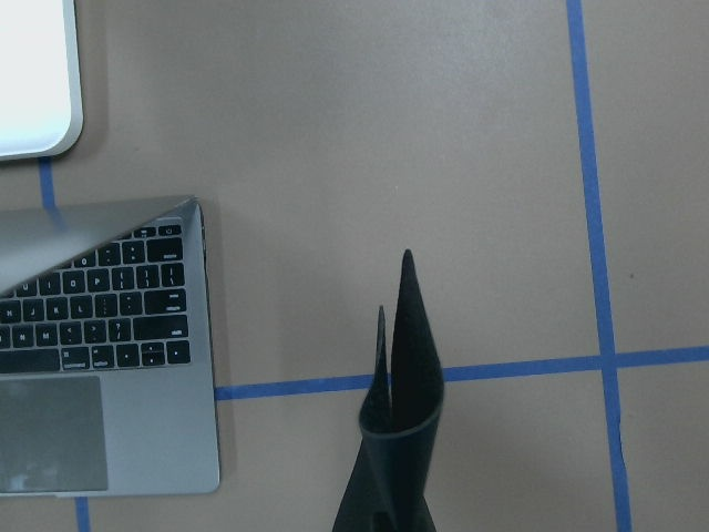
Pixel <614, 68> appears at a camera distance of 351 millimetres.
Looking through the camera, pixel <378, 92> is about 365 millimetres away.
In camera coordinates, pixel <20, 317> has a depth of 380 millimetres.
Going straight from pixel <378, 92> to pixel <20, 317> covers 312 millimetres.
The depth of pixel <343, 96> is 367 millimetres.
